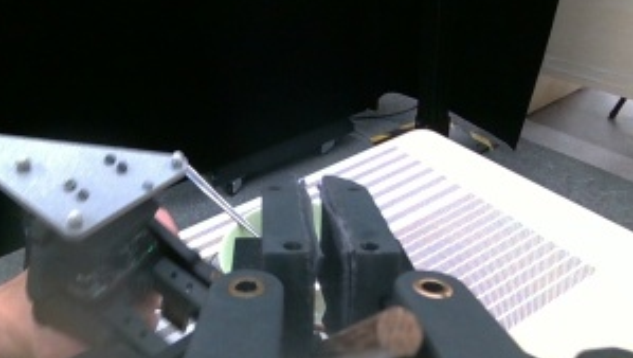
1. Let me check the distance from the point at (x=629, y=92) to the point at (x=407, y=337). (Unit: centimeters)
176.5
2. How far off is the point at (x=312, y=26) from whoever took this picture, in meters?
1.550
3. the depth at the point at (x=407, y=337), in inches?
2.5
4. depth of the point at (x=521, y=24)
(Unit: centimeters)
134.3
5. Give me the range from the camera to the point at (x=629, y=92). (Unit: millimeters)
1523
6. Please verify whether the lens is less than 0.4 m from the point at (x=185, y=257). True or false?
True.
